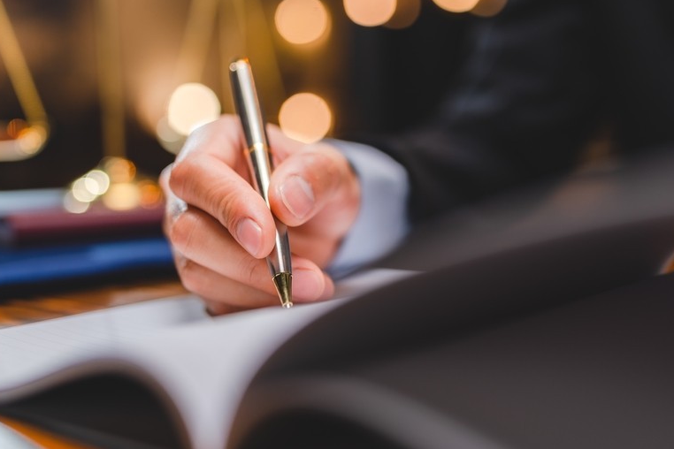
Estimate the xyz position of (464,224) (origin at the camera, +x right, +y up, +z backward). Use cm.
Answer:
(7, 0, -38)

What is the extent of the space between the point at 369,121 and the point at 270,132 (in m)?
2.16

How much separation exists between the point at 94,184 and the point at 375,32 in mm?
1388

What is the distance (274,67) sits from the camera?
99.0 inches

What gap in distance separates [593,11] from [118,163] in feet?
3.69

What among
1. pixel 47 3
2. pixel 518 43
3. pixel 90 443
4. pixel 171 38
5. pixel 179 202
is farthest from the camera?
pixel 171 38

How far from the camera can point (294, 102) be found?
8.24ft

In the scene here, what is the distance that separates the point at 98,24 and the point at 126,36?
0.16m

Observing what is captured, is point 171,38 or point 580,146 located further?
point 171,38

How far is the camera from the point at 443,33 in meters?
2.32

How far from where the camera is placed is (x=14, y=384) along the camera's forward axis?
220 mm

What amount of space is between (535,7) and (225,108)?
1.77 m

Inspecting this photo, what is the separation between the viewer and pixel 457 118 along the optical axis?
69cm

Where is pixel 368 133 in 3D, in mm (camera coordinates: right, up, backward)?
(117, 337, -2424)

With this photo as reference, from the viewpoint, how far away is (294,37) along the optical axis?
8.33 feet

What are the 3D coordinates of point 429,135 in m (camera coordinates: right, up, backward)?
(0.09, 0.09, -0.64)

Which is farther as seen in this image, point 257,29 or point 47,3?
point 257,29

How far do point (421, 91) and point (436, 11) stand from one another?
0.32 meters

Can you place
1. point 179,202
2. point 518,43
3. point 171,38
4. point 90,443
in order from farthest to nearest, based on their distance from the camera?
1. point 171,38
2. point 518,43
3. point 179,202
4. point 90,443

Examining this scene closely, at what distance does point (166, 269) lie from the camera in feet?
1.64

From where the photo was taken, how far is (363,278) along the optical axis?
0.25m

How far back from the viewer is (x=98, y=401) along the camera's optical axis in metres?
0.22

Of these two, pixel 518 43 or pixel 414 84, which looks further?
pixel 414 84
